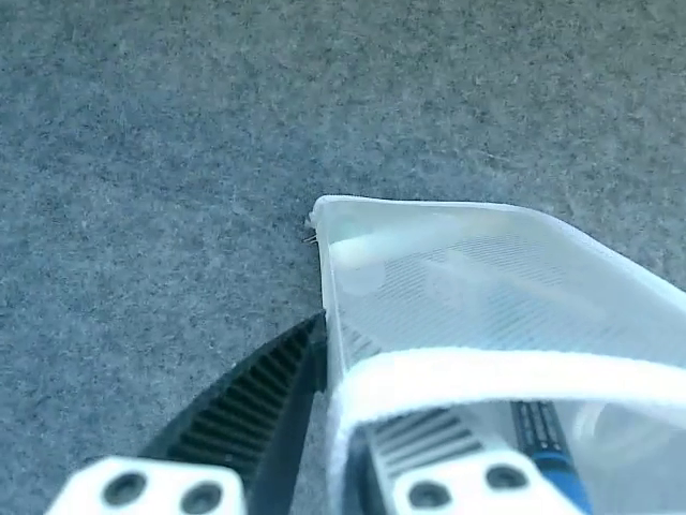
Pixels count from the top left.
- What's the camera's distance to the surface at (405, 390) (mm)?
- 93 mm.
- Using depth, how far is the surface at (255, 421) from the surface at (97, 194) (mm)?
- 241 mm.
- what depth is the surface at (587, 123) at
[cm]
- 30.8 cm.
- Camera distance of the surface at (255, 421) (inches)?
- 3.7 in.
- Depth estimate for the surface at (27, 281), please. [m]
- 0.277 m.
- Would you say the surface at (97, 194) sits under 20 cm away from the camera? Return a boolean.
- False
